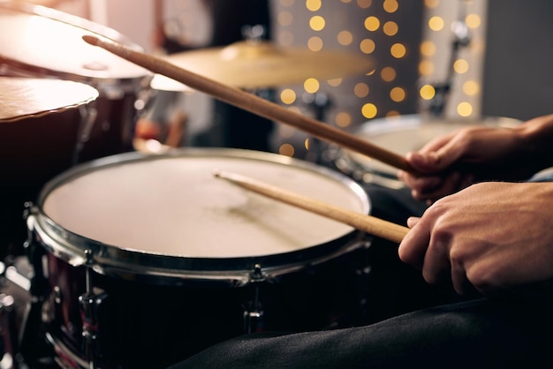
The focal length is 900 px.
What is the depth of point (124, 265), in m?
0.833
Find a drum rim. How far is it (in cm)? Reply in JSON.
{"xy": [185, 264], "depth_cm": 81.9}
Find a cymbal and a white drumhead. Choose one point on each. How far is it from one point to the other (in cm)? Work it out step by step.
Cymbal: at (269, 64), depth ≈ 149.4 cm
White drumhead: at (199, 208), depth ≈ 95.7 cm
Gap across the image ≈ 23.7 cm
Depth gap = 149.4 - 95.7 = 53.7 cm
Total distance = sqrt(gap across the image^2 + depth gap^2) = sqrt(23.7^2 + 53.7^2) = 58.7 cm
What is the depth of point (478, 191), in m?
0.742
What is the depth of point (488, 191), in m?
0.739
